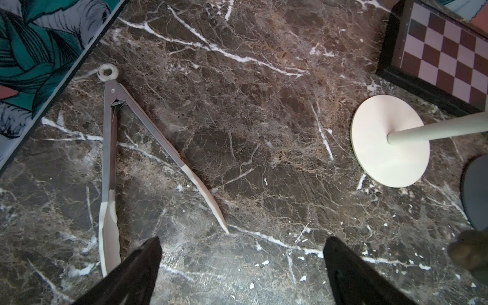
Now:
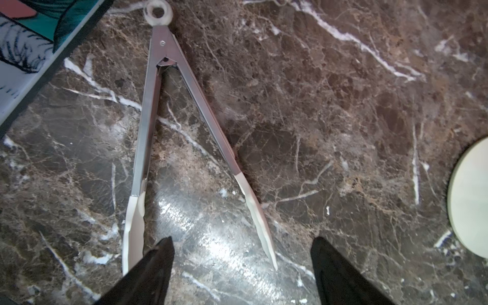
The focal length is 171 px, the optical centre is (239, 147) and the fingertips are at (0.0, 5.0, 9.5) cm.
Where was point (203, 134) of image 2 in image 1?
[156, 147]
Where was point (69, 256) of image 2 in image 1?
[55, 275]
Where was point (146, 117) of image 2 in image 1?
[107, 143]
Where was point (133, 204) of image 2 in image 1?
[104, 207]
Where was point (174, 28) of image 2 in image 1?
[122, 79]
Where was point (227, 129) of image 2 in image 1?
[173, 140]
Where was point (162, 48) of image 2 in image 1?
[113, 94]
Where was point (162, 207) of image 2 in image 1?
[131, 212]
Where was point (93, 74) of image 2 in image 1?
[64, 123]
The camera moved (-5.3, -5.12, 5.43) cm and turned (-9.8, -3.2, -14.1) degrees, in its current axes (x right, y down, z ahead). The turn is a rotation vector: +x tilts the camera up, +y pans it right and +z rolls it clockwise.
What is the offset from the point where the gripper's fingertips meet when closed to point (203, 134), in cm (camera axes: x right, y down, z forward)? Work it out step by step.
Same point in image 1: (156, 147)
Lens distortion: small
With the camera's turn undone = (156, 147) rotated by (9.8, 3.2, 14.1) degrees = (172, 99)
Parallax in y = 99 − 134 = -35 px
Pixels from centre = 99 − 147 = -48 px
Depth = (focal length × move down − pixels from centre × move ahead) ÷ parallax = (171 × (-5.12) − (-48) × 5.43) ÷ (-35) = (-875.52 − (-260.64)) ÷ (-35) = -614.88 ÷ (-35) = 17.6 cm
Right of the camera = (x − centre x) × depth ÷ focal length = (203 − 239) × 17.6 ÷ 171 = -3.7 cm
Down from the camera = (y − centre y) × depth ÷ focal length = (134 − 147) × 17.6 ÷ 171 = -1.3 cm
From the fingertips = (right, down, depth) − fingertips = (-3.7, -1.3, 17.6) − (0.0, 5.0, 9.5) = (-3.7, -6.3, 8.1) cm
If I closed now, would that point be between the fingertips? no
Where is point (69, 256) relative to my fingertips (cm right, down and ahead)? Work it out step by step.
Same point in image 1: (55, 275)
Lens distortion: small
With the camera's turn undone = (55, 275) rotated by (9.8, 3.2, 14.1) degrees = (69, 190)
Parallax in y = 190 − 256 = -66 px
Pixels from centre = 190 − 147 = 43 px
Depth = (focal length × move down − pixels from centre × move ahead) ÷ parallax = (171 × (-5.12) − 43 × 5.43) ÷ (-66) = (-875.52 − 233.49) ÷ (-66) = -1109.01 ÷ (-66) = 16.8 cm
Right of the camera ≈ -16.8 cm
Down from the camera ≈ 10.0 cm
From the fingertips = (right, down, depth) − fingertips = (-16.8, 10.0, 16.8) − (0.0, 5.0, 9.5) = (-16.8, 5.0, 7.3) cm
If I closed now, would that point be between the fingertips? no
